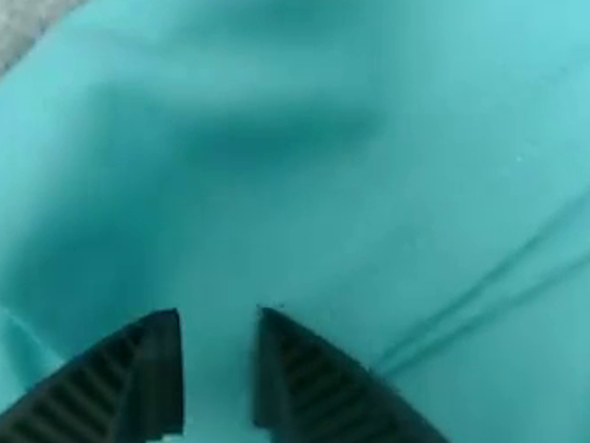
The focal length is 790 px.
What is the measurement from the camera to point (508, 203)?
0.14m

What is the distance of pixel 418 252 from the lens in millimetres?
133

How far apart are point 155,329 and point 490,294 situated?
2.16 inches

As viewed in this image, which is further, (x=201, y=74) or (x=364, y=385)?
(x=201, y=74)

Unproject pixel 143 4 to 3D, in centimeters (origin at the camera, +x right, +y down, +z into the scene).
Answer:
(-2.7, -3.9, 13.8)

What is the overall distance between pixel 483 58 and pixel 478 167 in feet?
0.06

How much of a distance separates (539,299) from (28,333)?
87 millimetres

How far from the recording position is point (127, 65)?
134 millimetres

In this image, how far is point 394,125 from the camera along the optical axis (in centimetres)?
13.6

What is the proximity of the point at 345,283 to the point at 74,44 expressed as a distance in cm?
6.4

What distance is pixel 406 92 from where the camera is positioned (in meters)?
0.14

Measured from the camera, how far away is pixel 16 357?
0.450 feet

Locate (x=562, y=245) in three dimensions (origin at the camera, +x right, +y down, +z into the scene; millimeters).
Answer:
(44, 4, 135)

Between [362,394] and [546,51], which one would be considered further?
[546,51]

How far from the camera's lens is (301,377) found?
11.3cm

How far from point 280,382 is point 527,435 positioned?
0.05m

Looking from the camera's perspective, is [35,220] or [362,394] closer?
[362,394]

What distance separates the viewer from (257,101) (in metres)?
0.13

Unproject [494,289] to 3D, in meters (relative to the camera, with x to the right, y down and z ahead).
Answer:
(0.032, 0.011, 0.134)

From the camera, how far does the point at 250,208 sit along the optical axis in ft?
0.44

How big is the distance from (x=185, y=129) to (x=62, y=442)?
5.8 cm
